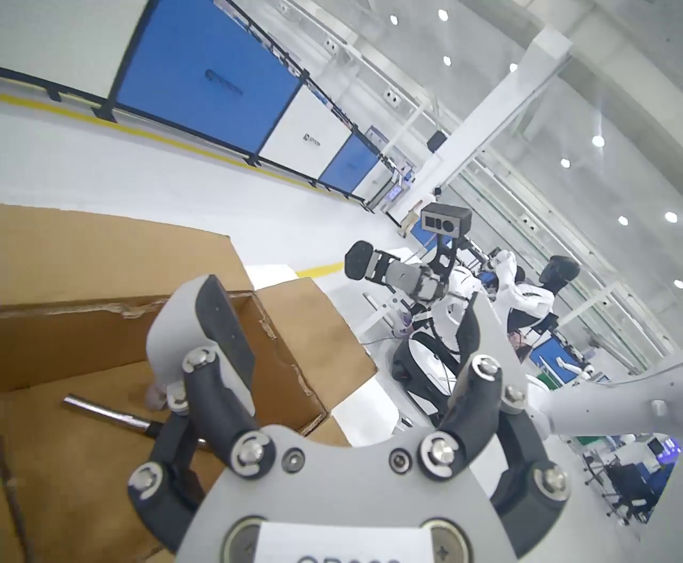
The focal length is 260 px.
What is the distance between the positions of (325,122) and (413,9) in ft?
20.916

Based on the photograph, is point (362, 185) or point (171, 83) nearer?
point (171, 83)

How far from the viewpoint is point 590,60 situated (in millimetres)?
4269

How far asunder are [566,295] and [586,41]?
6.401 meters

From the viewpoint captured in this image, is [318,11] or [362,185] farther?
[318,11]

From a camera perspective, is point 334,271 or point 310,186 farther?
point 310,186

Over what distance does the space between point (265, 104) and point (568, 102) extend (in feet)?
23.839

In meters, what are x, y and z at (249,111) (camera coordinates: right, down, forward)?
(-0.930, -1.615, 2.340)

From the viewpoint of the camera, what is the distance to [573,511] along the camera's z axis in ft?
9.107

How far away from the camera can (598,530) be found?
2823 millimetres

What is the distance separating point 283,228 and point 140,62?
1.491 metres

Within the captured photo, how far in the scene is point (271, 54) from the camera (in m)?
2.058

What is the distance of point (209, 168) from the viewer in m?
2.157

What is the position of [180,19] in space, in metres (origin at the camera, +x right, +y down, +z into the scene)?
(-1.096, -1.706, 1.492)

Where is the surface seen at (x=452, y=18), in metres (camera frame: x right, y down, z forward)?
(2.592, -6.604, 5.872)

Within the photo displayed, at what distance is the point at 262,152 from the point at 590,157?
795.8 cm

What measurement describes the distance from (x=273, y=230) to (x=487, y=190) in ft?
25.621

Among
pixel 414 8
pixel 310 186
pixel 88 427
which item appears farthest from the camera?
pixel 414 8

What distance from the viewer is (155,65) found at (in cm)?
160.7

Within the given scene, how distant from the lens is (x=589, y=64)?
4.313 meters

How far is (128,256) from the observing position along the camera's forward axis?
0.302 metres

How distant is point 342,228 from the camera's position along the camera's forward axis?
364.4 centimetres

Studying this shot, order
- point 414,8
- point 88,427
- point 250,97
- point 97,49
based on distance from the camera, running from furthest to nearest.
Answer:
point 414,8 → point 250,97 → point 97,49 → point 88,427
